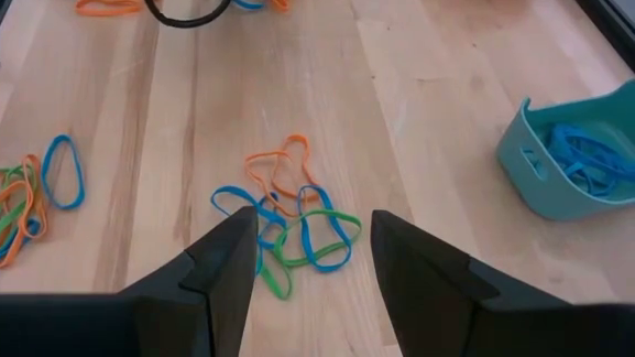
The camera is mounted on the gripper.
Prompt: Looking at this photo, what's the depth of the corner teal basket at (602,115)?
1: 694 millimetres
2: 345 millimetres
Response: 2: 345 millimetres

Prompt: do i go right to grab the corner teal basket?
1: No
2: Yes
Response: 2: Yes

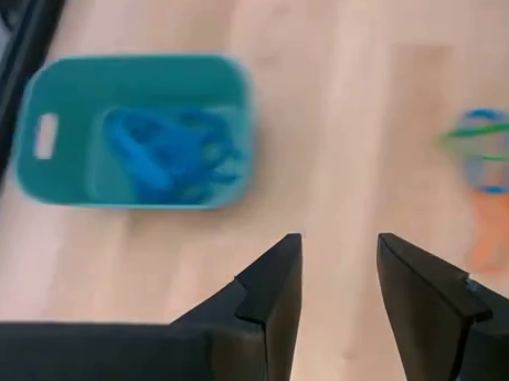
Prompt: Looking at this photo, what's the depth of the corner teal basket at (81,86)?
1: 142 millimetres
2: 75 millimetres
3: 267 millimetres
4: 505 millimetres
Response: 3: 267 millimetres

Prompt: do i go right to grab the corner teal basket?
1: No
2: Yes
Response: 1: No

